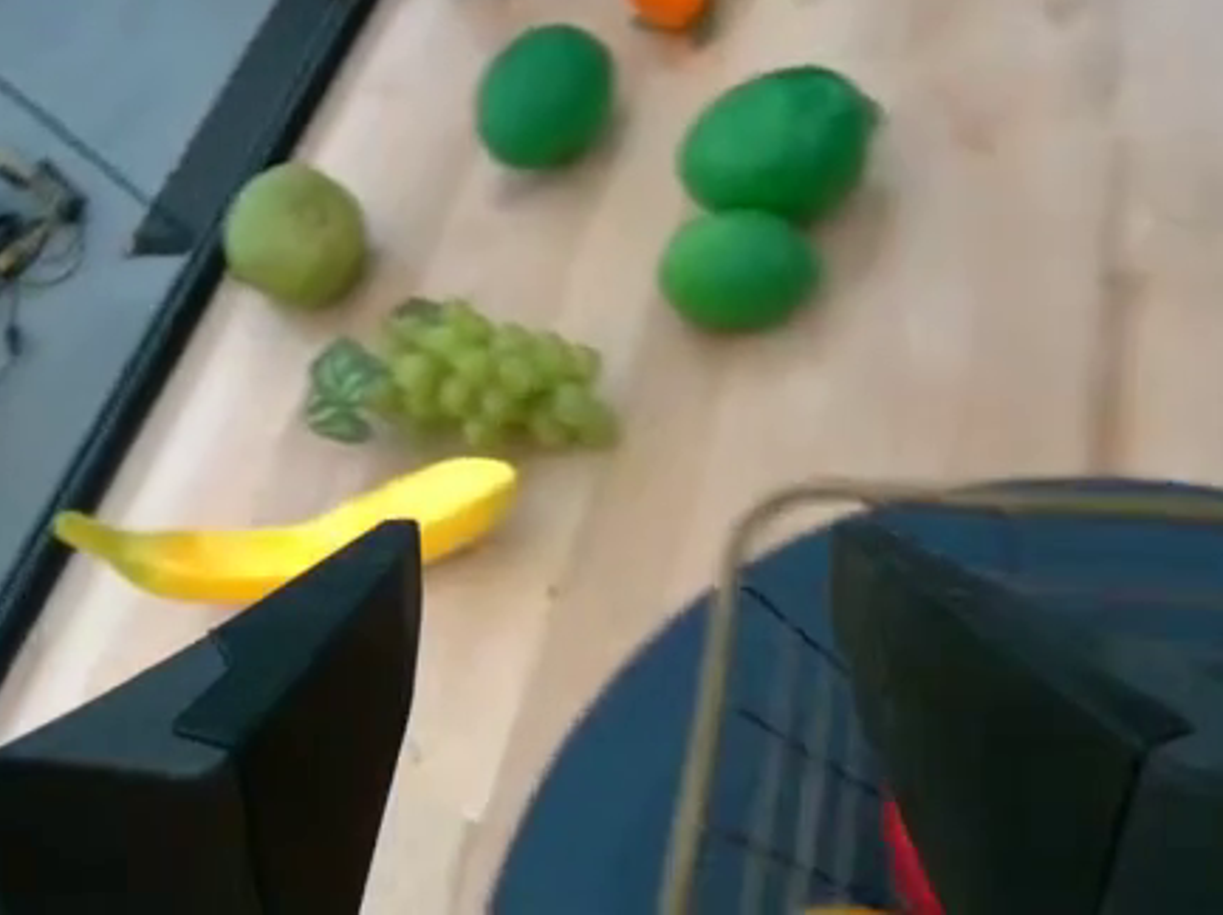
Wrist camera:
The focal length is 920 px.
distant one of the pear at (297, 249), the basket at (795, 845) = pear
